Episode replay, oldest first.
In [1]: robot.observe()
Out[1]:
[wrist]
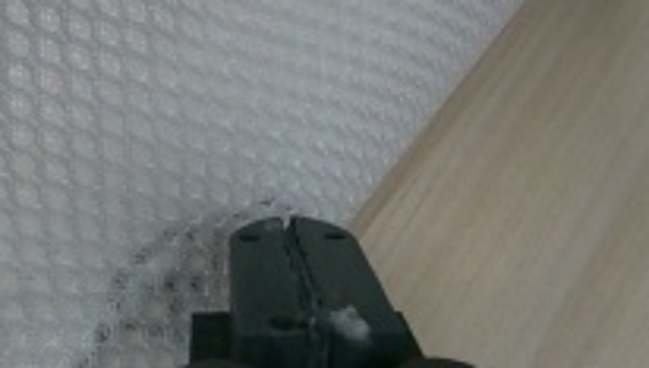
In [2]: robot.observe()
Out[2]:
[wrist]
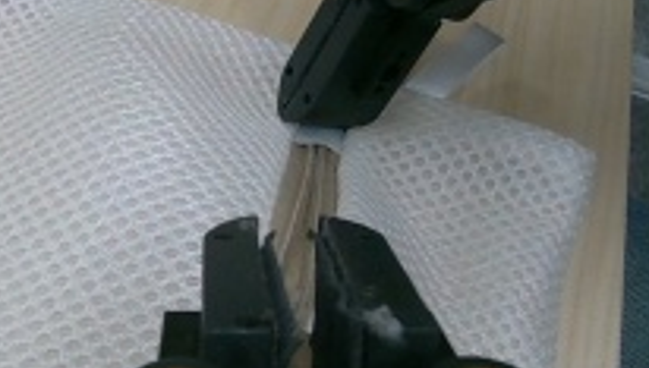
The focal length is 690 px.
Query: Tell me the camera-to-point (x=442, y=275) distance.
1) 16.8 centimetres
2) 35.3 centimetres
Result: 1
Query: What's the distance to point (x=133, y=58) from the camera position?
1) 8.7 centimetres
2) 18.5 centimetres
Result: 2
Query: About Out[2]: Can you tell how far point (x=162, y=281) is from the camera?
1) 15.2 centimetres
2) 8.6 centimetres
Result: 1
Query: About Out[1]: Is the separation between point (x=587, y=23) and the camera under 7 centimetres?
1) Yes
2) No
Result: 2
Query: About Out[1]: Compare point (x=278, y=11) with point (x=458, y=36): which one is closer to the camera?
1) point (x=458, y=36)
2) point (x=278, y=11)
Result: 2
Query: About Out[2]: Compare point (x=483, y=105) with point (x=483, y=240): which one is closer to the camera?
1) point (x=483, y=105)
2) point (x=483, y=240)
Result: 2
